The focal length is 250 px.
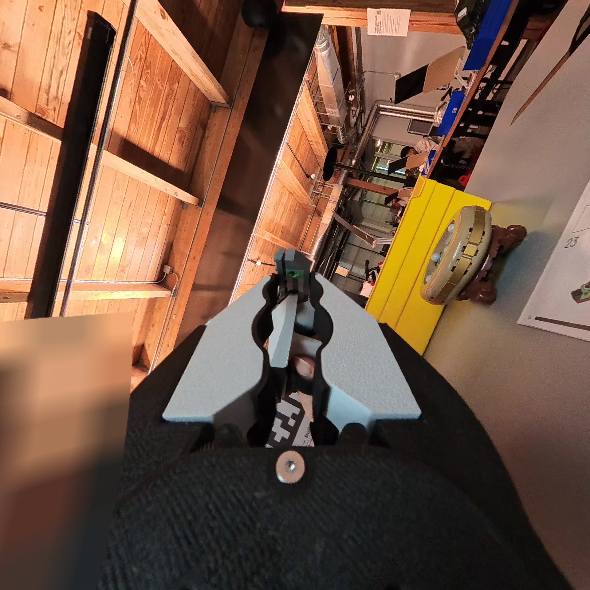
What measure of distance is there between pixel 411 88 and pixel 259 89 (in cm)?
180.8

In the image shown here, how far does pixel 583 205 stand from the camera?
16.0 cm

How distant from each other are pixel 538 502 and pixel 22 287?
2.99 meters

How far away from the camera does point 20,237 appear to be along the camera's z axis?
6.431 ft

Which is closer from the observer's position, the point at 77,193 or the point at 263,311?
the point at 263,311

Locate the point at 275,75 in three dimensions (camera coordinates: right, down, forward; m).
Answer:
(-0.220, -2.523, 2.841)

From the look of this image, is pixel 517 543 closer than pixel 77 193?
Yes

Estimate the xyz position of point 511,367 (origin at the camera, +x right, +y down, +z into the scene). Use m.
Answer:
(0.144, 0.048, 0.165)

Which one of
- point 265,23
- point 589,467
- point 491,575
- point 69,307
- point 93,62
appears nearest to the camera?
point 491,575

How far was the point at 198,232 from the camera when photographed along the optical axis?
3233 millimetres

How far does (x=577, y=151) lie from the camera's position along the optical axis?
0.19 meters

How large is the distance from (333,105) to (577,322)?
18.734ft

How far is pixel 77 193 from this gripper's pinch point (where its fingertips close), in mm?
2431

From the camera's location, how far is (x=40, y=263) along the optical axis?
71.77 inches

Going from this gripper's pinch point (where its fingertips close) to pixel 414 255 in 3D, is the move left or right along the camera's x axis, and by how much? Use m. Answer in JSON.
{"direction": "right", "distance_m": 0.173}

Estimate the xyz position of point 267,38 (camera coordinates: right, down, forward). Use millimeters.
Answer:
(-318, -2966, 2866)

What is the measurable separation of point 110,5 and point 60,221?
176.0 cm

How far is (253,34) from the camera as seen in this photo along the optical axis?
291.2 centimetres

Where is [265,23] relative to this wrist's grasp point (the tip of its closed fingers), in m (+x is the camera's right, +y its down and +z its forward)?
(-0.317, -2.934, 2.531)

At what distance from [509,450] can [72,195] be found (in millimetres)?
2554

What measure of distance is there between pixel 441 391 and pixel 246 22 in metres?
4.07

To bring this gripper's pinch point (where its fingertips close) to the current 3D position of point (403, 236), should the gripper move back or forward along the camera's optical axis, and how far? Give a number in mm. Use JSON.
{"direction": "forward", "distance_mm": 205}

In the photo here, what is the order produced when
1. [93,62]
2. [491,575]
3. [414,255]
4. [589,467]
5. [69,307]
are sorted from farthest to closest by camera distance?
[69,307] > [93,62] > [414,255] > [589,467] > [491,575]

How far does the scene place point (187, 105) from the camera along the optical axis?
2826 mm

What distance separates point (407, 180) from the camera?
292.1 centimetres

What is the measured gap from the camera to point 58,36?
1759mm

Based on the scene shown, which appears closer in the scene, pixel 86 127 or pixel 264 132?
pixel 86 127
